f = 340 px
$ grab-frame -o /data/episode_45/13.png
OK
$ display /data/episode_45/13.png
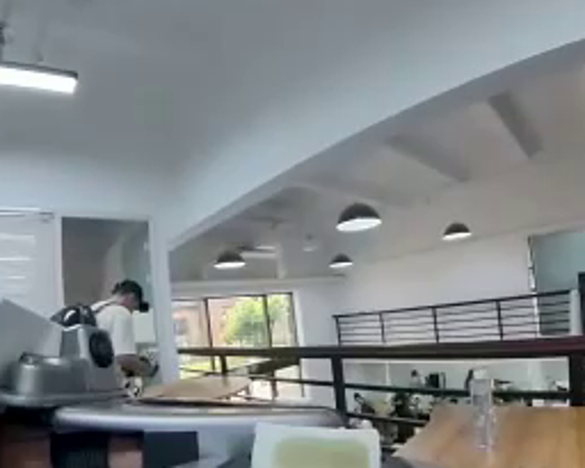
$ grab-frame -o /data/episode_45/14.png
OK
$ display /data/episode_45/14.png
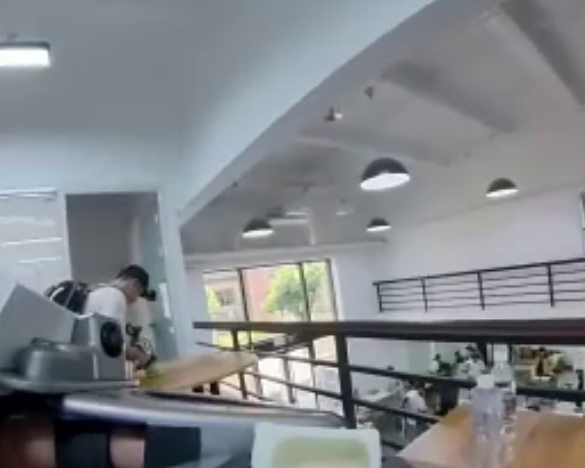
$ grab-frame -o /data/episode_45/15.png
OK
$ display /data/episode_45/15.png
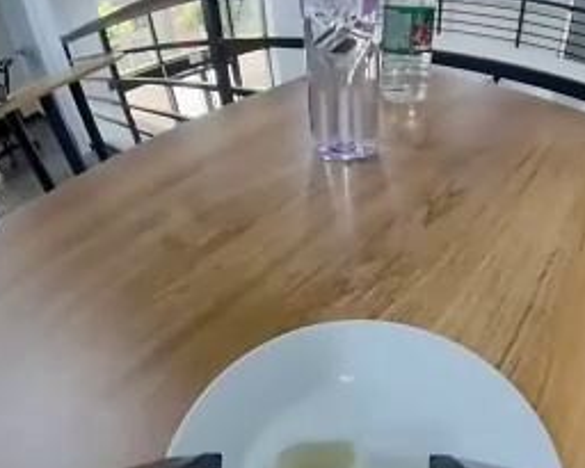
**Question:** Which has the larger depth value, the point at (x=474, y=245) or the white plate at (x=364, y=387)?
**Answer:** the point at (x=474, y=245)

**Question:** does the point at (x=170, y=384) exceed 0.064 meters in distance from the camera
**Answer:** yes

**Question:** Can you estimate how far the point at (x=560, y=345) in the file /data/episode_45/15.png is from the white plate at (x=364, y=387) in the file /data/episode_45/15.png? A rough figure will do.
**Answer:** roughly 0.1 meters

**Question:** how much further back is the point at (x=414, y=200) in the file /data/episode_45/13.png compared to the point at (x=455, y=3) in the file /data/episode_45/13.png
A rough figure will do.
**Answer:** roughly 5.5 meters

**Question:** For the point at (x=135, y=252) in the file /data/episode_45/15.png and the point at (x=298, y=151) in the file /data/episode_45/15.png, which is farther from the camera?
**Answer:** the point at (x=298, y=151) in the file /data/episode_45/15.png

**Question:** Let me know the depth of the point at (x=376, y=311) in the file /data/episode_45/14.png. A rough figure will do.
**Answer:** roughly 7.7 meters

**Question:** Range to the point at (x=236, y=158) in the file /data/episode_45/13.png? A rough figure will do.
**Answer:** roughly 2.7 meters

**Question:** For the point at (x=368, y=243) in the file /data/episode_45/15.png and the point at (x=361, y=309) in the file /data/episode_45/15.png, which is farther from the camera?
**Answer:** the point at (x=368, y=243) in the file /data/episode_45/15.png

